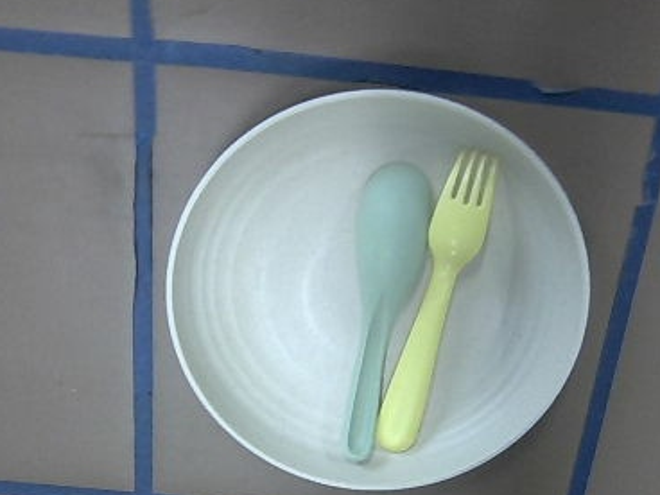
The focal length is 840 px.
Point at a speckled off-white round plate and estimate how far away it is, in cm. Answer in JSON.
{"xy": [262, 259], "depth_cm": 40.9}
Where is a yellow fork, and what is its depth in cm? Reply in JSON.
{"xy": [461, 217], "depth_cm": 38.5}
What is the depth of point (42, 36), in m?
0.366
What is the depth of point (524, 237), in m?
0.407
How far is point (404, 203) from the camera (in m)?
0.395
